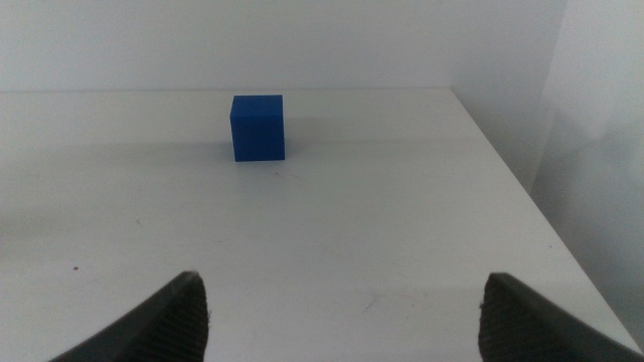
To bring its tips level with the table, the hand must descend 145 millimeters.
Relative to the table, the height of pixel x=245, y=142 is 24 millimeters.
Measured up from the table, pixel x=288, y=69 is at 27 millimeters.
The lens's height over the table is 236 millimeters.
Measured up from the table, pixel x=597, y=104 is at 16 millimeters.
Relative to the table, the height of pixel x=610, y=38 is 94 millimeters.
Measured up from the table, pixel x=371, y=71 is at 22 millimeters.
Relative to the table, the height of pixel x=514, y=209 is 0 millimeters.
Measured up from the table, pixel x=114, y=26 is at 86 millimeters.
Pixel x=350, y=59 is 41 millimeters above the table.
